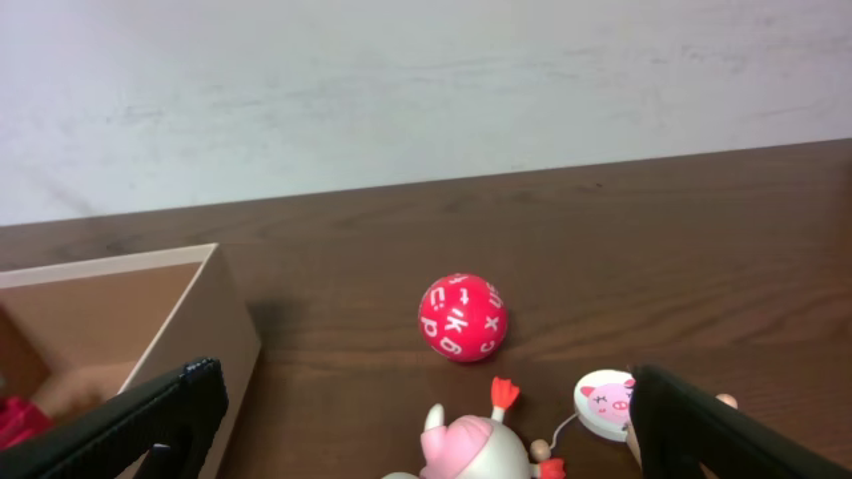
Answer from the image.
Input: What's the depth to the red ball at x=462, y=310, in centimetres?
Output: About 28.4 cm from the camera.
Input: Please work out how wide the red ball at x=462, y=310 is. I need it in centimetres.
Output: That'd be about 5.9 cm.
